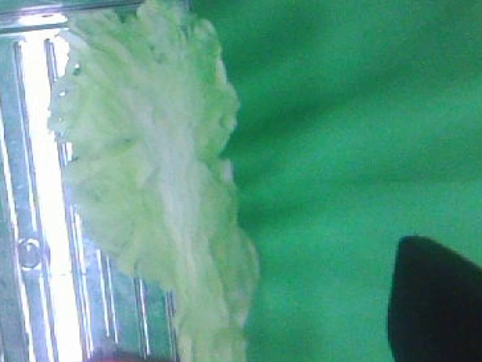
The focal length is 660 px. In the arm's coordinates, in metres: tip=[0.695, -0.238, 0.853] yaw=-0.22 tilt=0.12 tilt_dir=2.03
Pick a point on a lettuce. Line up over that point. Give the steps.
Lettuce: at (142, 102)
Where the gripper would land: (158, 170)
Gap right in the image ~ -0.005 m
Gap up in the image ~ 0.020 m
Image right, in the arm's axes = (cos(yaw), sin(yaw)) = (cos(-0.22), sin(-0.22)) = (0.976, -0.218)
Image up, in the arm's axes = (-sin(yaw), cos(yaw)) = (0.218, 0.976)
Move = gap right * image right + gap up * image up = -0.005 * (0.976, -0.218) + 0.020 * (0.218, 0.976) = (-0.001, 0.021) m
New position = tip + move = (0.695, -0.238) + (-0.001, 0.021) = (0.694, -0.217) m
Distance to move = sqrt((-0.001)**2 + 0.021**2) = 0.021 m
Already lined up (within 0.02 m)? 0.021 >= 0.02, so no
